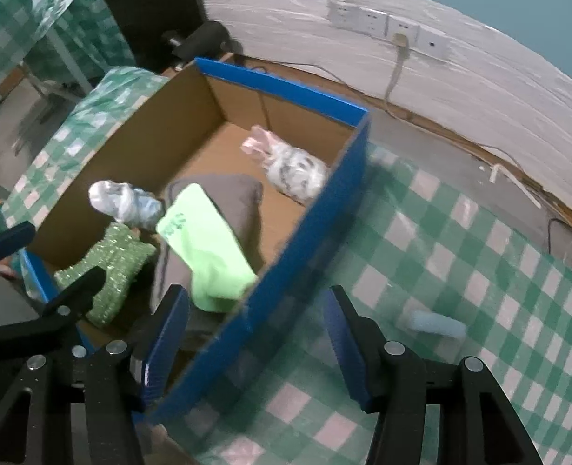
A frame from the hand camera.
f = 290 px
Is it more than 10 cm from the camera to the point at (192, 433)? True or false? True.
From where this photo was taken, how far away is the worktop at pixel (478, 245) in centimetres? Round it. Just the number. 29
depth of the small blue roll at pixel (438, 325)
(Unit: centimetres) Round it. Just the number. 26
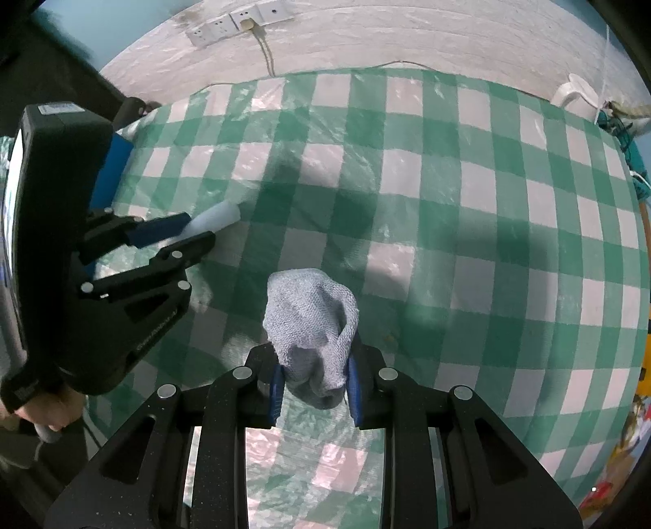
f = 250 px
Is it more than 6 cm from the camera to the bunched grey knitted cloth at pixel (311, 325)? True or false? True.
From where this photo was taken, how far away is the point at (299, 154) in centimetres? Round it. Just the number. 18
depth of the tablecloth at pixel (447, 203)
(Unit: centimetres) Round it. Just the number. 15
